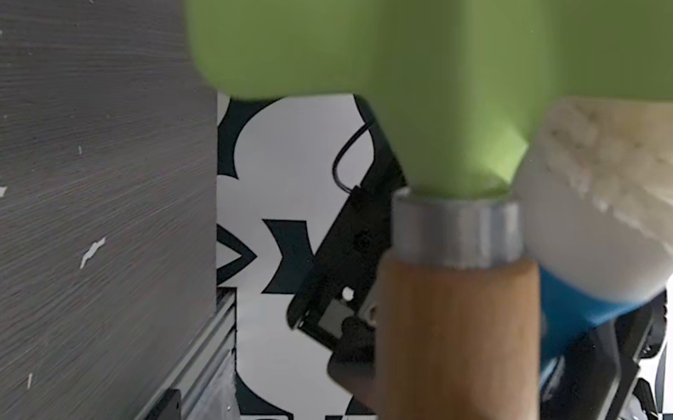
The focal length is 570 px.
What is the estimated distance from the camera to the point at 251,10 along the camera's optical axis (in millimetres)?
68

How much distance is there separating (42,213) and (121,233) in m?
0.12

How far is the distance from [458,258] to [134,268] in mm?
504

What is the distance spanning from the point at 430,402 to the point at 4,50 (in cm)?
34.8

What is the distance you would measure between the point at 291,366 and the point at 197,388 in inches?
6.33

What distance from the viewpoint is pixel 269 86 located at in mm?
73

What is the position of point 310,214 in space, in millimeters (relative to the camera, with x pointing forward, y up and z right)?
(795, -2, -26)

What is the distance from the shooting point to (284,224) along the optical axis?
802 millimetres

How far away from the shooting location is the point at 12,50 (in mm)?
349

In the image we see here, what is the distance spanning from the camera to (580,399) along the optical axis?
6.64 inches

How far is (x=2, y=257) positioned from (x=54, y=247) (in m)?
0.05

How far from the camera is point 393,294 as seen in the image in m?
0.07

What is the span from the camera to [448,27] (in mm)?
62

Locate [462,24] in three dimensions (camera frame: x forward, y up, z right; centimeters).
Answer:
(6.1, 2.0, 1.4)

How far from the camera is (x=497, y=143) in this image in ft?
0.22

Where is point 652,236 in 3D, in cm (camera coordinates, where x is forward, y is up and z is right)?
(7.9, -0.4, 4.7)

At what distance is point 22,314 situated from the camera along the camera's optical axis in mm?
388

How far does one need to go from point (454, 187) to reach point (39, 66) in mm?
369

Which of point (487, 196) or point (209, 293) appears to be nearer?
point (487, 196)
